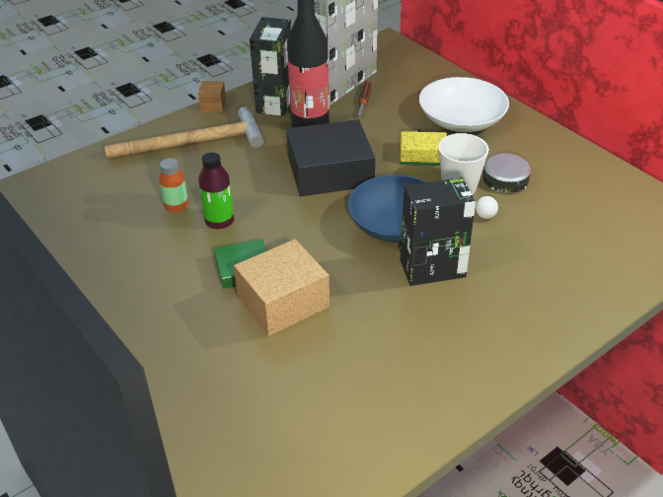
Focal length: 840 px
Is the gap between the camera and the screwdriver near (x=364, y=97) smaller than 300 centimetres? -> yes
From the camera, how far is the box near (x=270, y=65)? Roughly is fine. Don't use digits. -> one hundred sixty-five centimetres
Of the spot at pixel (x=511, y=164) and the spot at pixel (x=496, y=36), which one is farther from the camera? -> the spot at pixel (x=496, y=36)
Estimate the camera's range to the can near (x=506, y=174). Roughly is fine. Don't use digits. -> one hundred fifty-one centimetres
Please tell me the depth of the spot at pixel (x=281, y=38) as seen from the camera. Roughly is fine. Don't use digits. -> one hundred sixty-two centimetres
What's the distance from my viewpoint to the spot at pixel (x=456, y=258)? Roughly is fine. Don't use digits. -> one hundred thirty-three centimetres
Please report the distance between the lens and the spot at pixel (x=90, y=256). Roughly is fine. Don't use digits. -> one hundred forty-one centimetres
